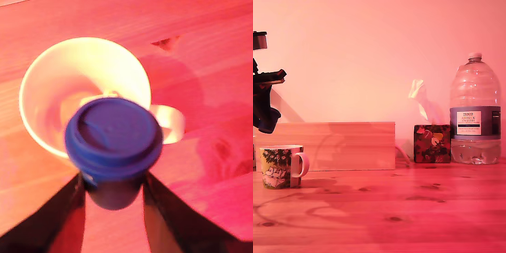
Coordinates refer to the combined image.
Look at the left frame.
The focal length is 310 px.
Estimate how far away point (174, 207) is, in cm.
9.5
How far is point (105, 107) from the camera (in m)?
0.101
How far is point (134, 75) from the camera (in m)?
0.211
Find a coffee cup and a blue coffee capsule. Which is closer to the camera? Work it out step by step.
Coffee cup: pixel (77, 94), depth ~ 25.7 cm
Blue coffee capsule: pixel (113, 140), depth ~ 9.2 cm
Comparison: 9.2 < 25.7
Closer to the camera: blue coffee capsule
